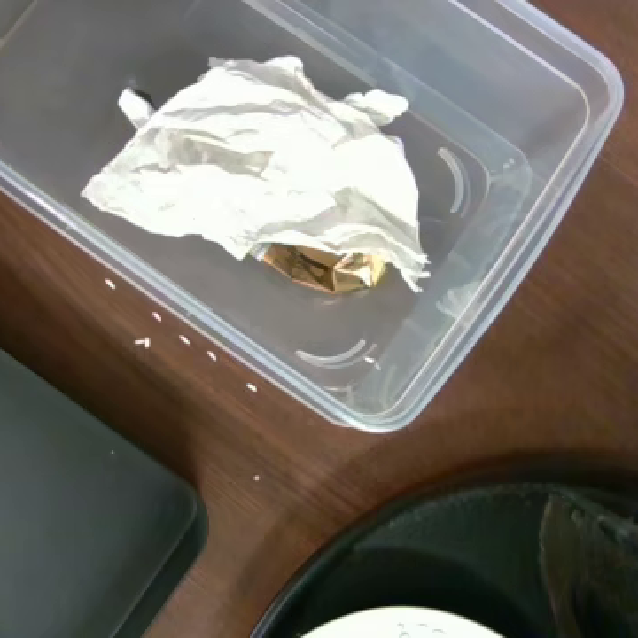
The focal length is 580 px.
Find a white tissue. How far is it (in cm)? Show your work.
Position in the image: (257, 165)
Opposite edges: (135, 133), (414, 184)
Span in the image = sqrt((414 - 135)^2 + (184 - 133)^2) = 284 px
Real span: about 14.7 cm
Depth = focal length * real span / span in the image = 580 * 14.7 / 284 = 30.0 cm
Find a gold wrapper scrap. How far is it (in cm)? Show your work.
Position in the image: (332, 273)
Opposite edges: (266, 263), (380, 278)
Span in the image = sqrt((380 - 266)^2 + (278 - 263)^2) = 115 px
Real span: about 6.0 cm
Depth = focal length * real span / span in the image = 580 * 6.0 / 115 = 30.3 cm
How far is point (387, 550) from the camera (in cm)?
31.0
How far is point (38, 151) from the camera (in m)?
0.339
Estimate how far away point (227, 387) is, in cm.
32.3
